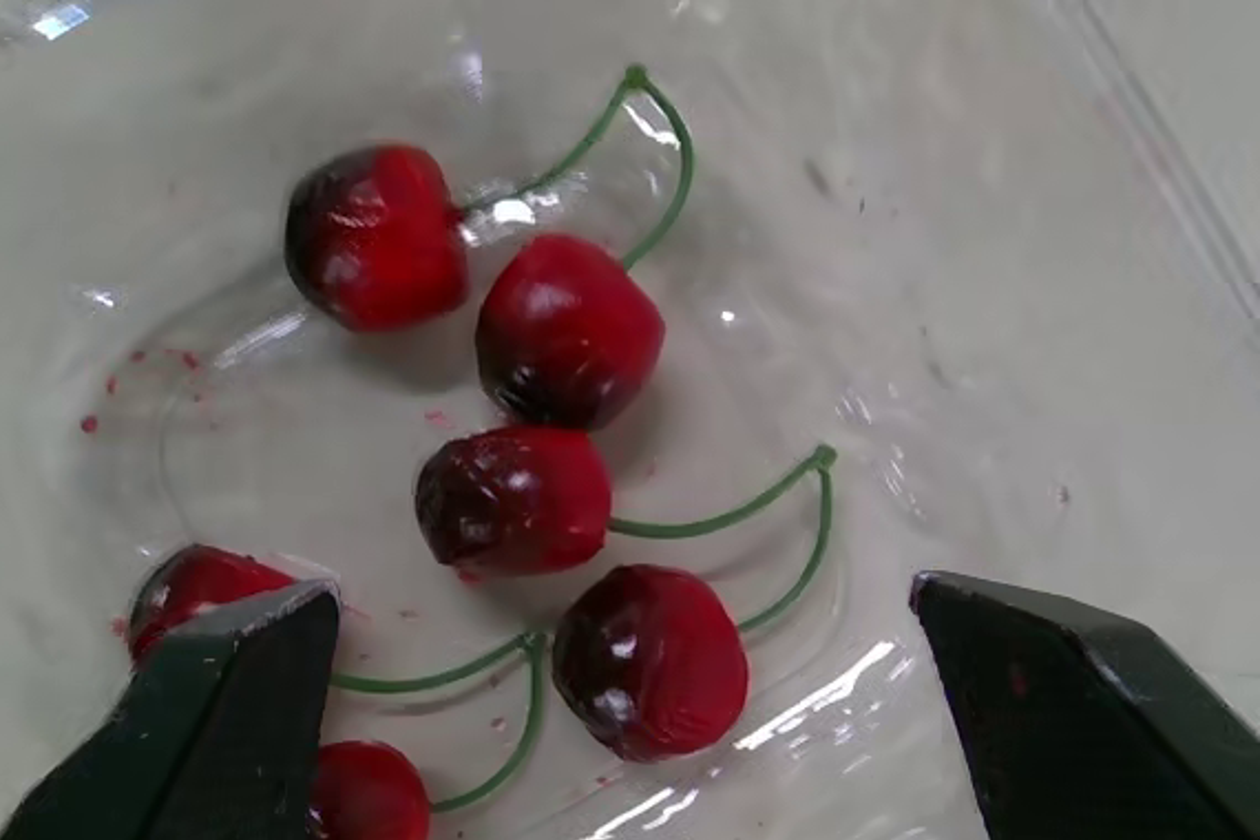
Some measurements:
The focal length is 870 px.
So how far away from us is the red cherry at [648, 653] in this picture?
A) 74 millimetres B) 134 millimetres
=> B
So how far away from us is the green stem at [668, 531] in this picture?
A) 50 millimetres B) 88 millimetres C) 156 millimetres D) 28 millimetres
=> C
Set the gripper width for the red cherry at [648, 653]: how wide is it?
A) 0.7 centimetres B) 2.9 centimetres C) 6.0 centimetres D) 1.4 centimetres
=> B
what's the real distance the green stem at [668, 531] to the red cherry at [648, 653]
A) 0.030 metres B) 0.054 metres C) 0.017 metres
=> A
